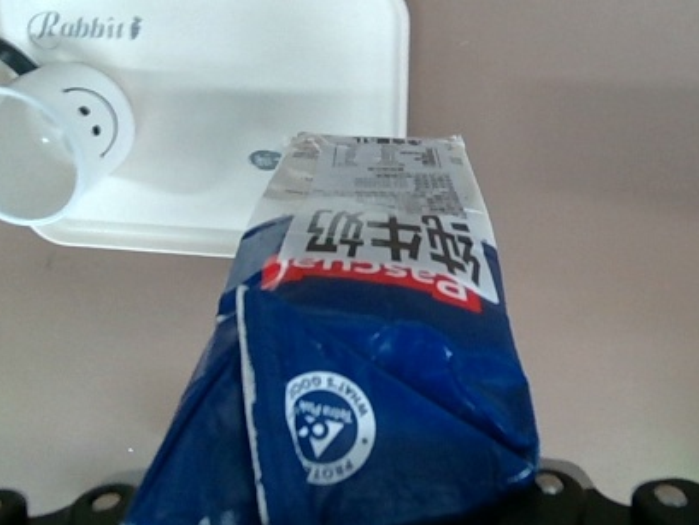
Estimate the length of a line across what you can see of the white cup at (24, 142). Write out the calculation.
Physical size ≈ 10.9 cm
Endpoints: (1, 220), (49, 63)
Size in pixels = √((49 - 1)² + (220 - 63)²) = 164 px
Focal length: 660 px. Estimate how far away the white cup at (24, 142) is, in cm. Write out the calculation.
Depth = focal length × physical size / size in pixels = 660 × 10.9 / 164 = 43.9 cm
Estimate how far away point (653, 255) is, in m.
0.495
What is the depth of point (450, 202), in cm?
16.7
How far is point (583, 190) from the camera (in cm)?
48.0
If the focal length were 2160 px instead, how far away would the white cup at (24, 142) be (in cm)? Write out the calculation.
Depth = focal length × physical size / size in pixels = 2160 × 10.9 / 164 = 143.6 cm
